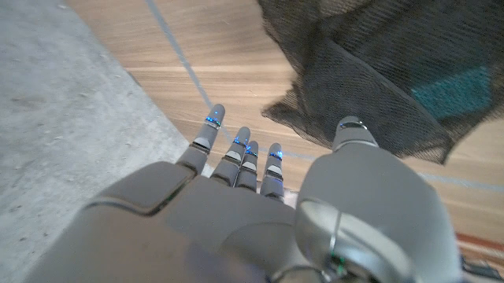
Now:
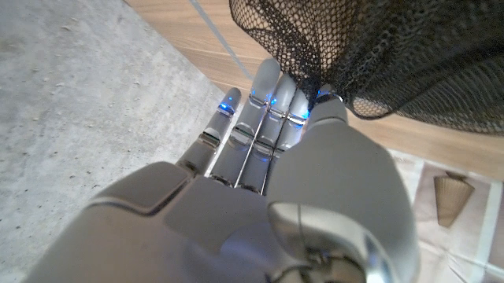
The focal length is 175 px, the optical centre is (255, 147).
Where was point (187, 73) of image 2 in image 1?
[174, 140]
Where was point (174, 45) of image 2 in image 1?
[168, 117]
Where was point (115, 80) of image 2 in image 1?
[109, 139]
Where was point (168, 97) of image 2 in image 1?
[154, 159]
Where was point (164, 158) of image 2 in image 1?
hidden
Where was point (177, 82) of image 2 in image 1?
[164, 146]
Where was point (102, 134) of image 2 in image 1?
[79, 189]
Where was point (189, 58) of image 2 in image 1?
[179, 128]
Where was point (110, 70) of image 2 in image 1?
[108, 130]
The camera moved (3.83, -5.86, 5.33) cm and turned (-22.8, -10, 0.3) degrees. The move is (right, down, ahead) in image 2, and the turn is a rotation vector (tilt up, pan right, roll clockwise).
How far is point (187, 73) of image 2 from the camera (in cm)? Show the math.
Match in image 1: (174, 140)
Lens distortion: small, but non-square pixels can throw off triangulation
Depth ≈ 58.9 cm
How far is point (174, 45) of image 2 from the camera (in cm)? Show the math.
Match in image 1: (168, 117)
Lens distortion: small, but non-square pixels can throw off triangulation
Depth ≈ 51.6 cm
